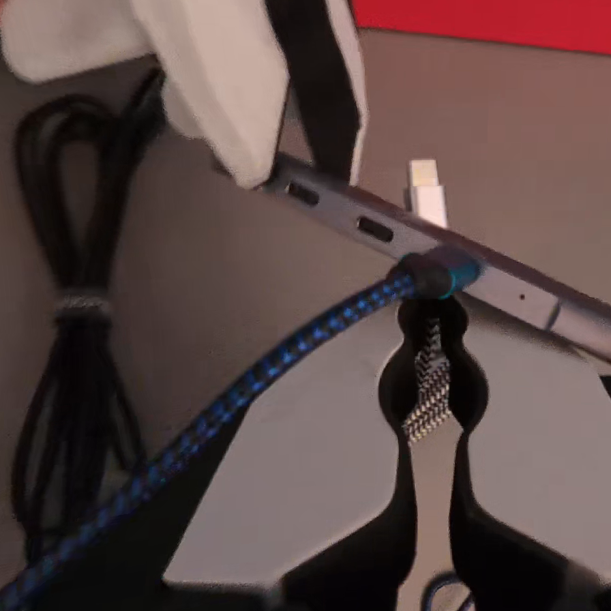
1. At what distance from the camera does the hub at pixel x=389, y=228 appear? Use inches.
4.4in
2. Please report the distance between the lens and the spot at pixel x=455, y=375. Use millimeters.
101mm
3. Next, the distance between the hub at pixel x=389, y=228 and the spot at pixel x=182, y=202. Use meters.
0.190m
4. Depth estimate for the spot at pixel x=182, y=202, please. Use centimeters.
28.4cm
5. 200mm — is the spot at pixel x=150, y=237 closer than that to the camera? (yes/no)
no
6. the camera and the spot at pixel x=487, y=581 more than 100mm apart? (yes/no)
no
